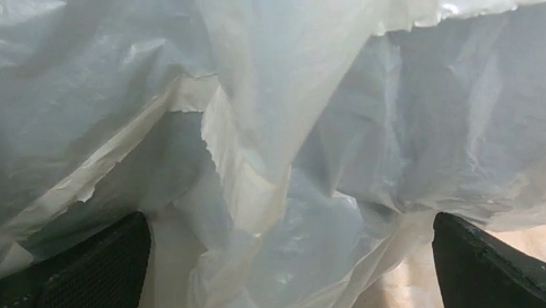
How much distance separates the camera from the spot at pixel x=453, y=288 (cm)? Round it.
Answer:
It's 13 centimeters away.
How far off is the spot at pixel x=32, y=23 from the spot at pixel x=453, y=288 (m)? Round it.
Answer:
About 0.11 meters, straight-line.
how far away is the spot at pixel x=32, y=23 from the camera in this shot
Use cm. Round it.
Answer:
It's 8 centimeters away.
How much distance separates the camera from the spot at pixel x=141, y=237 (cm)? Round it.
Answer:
14 centimeters, roughly.
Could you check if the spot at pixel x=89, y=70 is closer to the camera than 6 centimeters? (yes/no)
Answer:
No
